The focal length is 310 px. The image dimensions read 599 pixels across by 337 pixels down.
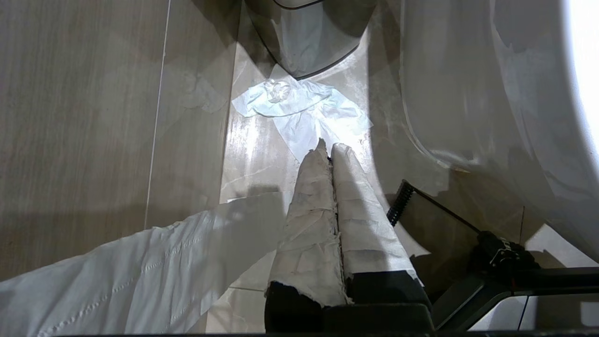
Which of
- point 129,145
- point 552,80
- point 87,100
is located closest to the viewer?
point 552,80

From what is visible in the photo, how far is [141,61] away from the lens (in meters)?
0.31

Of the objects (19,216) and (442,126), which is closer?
(19,216)

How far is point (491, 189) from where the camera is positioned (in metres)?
0.59

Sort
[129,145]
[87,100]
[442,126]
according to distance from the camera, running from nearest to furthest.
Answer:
[87,100] → [129,145] → [442,126]

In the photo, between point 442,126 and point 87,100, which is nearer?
point 87,100

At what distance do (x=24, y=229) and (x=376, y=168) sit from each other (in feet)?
1.69

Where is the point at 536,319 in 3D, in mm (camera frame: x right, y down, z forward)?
(268, 167, 342)

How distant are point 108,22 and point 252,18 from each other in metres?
0.37

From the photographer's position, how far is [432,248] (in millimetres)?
589

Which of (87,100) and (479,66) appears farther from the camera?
(479,66)

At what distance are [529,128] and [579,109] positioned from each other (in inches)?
1.74

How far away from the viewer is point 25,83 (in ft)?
0.62

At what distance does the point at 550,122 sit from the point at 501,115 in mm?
74

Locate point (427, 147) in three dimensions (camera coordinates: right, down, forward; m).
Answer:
(0.241, -0.048, 0.575)

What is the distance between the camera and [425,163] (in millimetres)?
593

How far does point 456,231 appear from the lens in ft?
1.93

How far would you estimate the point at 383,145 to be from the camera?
0.59 m

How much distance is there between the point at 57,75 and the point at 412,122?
1.746 ft

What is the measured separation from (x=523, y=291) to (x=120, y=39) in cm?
49.6

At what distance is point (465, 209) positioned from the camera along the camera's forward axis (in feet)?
1.94

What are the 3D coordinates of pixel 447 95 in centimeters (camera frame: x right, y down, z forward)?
(22.3, -11.7, 45.8)

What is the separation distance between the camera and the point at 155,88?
33.9 cm
